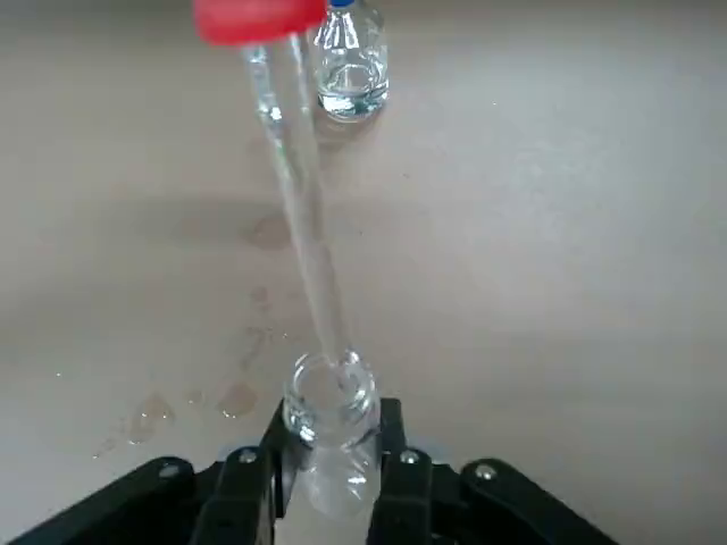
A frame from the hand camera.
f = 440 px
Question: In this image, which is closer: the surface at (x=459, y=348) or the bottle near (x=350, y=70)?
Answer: surface at (x=459, y=348)

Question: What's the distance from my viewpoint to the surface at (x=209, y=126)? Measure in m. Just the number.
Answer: 0.366

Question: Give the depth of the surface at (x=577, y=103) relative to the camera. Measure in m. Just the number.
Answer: 0.342

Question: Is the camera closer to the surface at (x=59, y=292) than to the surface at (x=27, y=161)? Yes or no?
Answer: Yes.

